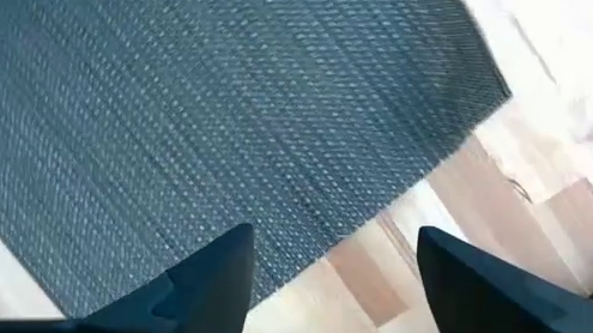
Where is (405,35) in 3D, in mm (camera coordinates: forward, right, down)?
(263, 74, -89)

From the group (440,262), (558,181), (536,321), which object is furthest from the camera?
(558,181)

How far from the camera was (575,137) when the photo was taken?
259mm

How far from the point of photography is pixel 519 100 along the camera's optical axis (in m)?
0.261

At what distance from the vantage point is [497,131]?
263 millimetres

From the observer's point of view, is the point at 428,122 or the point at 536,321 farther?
the point at 428,122

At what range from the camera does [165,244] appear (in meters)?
0.284

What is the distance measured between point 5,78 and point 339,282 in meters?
0.284

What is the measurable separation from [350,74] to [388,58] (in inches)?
1.11

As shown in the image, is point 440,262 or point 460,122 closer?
point 440,262

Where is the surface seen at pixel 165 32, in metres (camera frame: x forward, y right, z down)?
(0.275, -0.091, -0.093)

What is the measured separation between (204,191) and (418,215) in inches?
6.02

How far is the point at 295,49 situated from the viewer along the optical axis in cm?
26.9

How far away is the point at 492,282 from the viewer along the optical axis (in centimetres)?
7.1

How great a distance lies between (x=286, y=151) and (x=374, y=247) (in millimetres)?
92

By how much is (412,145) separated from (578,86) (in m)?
0.117

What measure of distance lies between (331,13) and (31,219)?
0.265 m

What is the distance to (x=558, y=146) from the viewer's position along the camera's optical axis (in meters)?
0.261

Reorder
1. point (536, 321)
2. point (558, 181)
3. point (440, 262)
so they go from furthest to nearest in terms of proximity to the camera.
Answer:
point (558, 181) → point (440, 262) → point (536, 321)

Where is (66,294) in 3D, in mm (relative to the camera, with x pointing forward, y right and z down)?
(292, -174, 96)

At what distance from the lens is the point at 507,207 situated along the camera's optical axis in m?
0.265

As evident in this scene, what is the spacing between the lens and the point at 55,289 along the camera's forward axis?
29.2 centimetres
